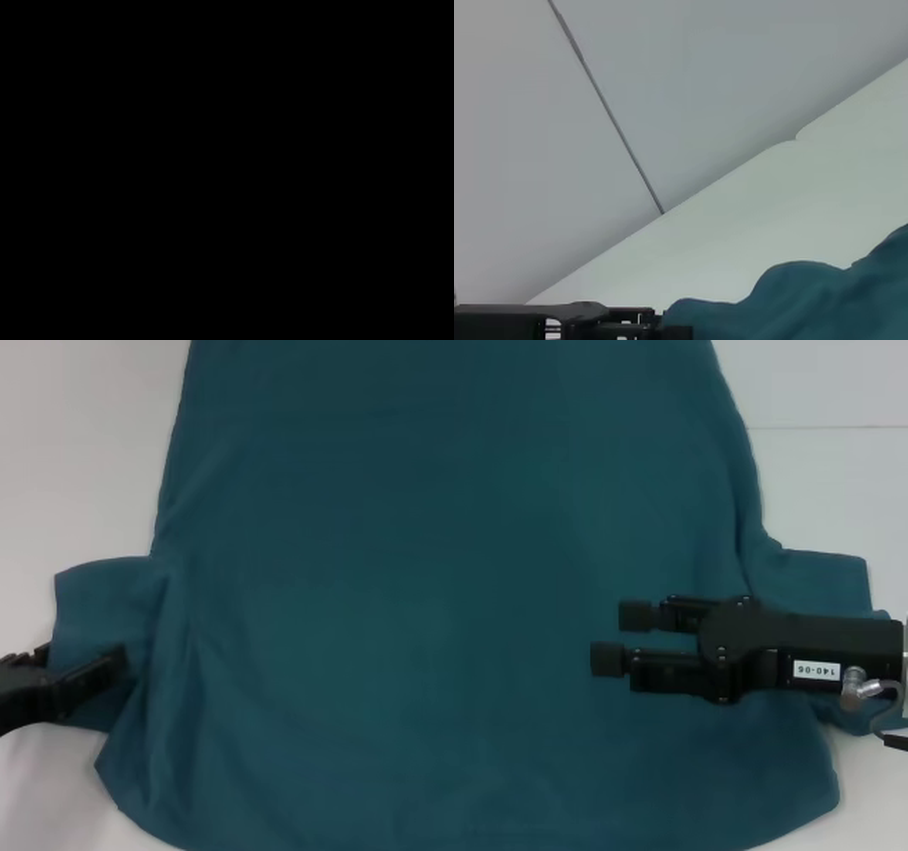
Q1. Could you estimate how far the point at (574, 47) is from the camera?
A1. 84.3 cm.

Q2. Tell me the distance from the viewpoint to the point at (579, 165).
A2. 86.3 cm.

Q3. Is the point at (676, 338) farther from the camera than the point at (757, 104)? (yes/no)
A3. No.

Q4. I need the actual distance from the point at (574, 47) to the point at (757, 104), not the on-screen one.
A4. 21.2 cm.

